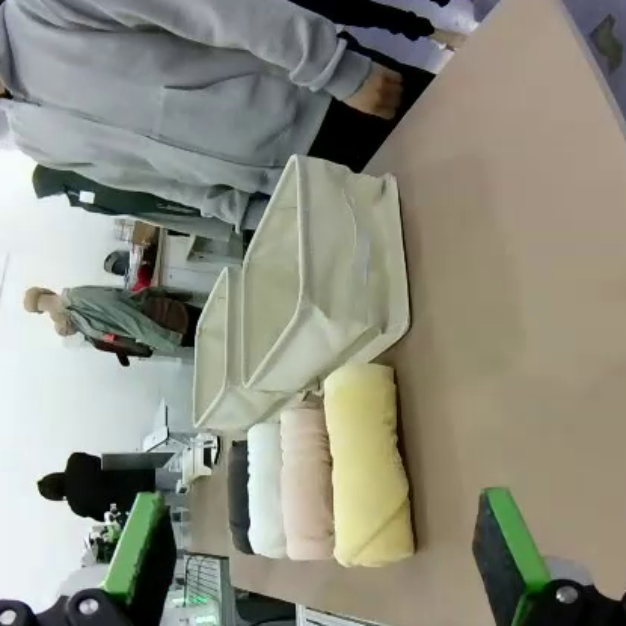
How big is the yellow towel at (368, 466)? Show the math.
True span ≈ 21.0 cm
Endpoints: (362, 365), (375, 566)
Span in pixels = √((375 - 362)² + (566 - 365)²) = 201 px
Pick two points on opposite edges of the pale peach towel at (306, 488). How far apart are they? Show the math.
True span ≈ 20.7 cm
Endpoints: (306, 403), (306, 558)
Span in pixels = 558 - 403 = 155 px
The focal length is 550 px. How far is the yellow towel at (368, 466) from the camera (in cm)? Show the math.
Distance = focal length × true span / span in pixels = 550 × 21.0 / 201 = 57.5 cm
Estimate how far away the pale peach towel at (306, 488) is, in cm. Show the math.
Distance = focal length × true span / span in pixels = 550 × 20.7 / 155 = 73.5 cm
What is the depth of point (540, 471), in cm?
39.6
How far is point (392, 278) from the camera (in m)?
0.602
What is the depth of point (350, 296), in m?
0.571
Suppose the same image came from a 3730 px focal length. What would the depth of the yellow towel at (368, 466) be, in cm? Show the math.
Distance = focal length × true span / span in pixels = 3730 × 21.0 / 201 = 389.7 cm
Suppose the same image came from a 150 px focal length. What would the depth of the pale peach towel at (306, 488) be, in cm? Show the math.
Distance = focal length × true span / span in pixels = 150 × 20.7 / 155 = 20.0 cm
